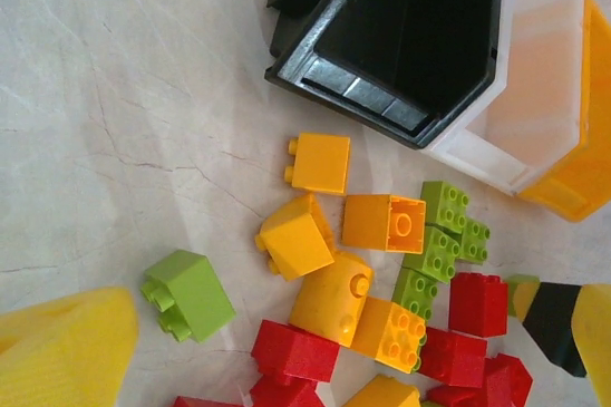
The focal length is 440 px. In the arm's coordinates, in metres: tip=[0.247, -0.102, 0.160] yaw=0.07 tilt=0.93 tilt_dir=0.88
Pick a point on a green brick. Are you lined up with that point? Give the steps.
Green brick: at (186, 292)
Where the gripper would land if lowered straight down: (136, 260)
Offset right in the image ≈ 0.010 m
Offset up in the image ≈ -0.011 m
Image right, in the arm's axes = (cos(yaw), sin(yaw)) = (cos(0.07), sin(0.07)) = (0.998, 0.070)
Image up, in the arm's axes = (-sin(yaw), cos(yaw)) = (-0.070, 0.998)
Move = offset right * image right + offset up * image up = 0.010 * (0.998, 0.070) + (-0.011) * (-0.070, 0.998) = (0.011, -0.010) m
Target = tip + move = (0.247, -0.102) + (0.011, -0.010) = (0.258, -0.112) m
Length of the move = sqrt(0.011^2 + (-0.010)^2) = 0.015 m
Lined up (within 0.02 m)? 0.015 < 0.02, so yes
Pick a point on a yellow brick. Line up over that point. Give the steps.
Yellow brick: at (385, 222)
Where the gripper would land if lowered straight down: (136, 260)
Offset right in the image ≈ 0.117 m
Offset up in the image ≈ 0.016 m
Image right, in the arm's axes = (cos(yaw), sin(yaw)) = (cos(0.07), sin(0.07)) = (0.998, 0.070)
Image up, in the arm's axes = (-sin(yaw), cos(yaw)) = (-0.070, 0.998)
Move = offset right * image right + offset up * image up = 0.117 * (0.998, 0.070) + 0.016 * (-0.070, 0.998) = (0.116, 0.024) m
Target = tip + move = (0.247, -0.102) + (0.116, 0.024) = (0.363, -0.078) m
Length of the move = sqrt(0.116^2 + 0.024^2) = 0.118 m
Already lined up (within 0.02 m)? 0.118 >= 0.02, so no
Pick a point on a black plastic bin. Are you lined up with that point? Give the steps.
Black plastic bin: at (387, 2)
Where the gripper would land if lowered straight down: (136, 260)
Offset right in the image ≈ 0.157 m
Offset up in the image ≈ 0.173 m
Image right, in the arm's axes = (cos(yaw), sin(yaw)) = (cos(0.07), sin(0.07)) = (0.998, 0.070)
Image up, in the arm's axes = (-sin(yaw), cos(yaw)) = (-0.070, 0.998)
Move = offset right * image right + offset up * image up = 0.157 * (0.998, 0.070) + 0.173 * (-0.070, 0.998) = (0.145, 0.184) m
Target = tip + move = (0.247, -0.102) + (0.145, 0.184) = (0.392, 0.082) m
Length of the move = sqrt(0.145^2 + 0.184^2) = 0.234 m
Lined up (within 0.02 m)? 0.234 >= 0.02, so no
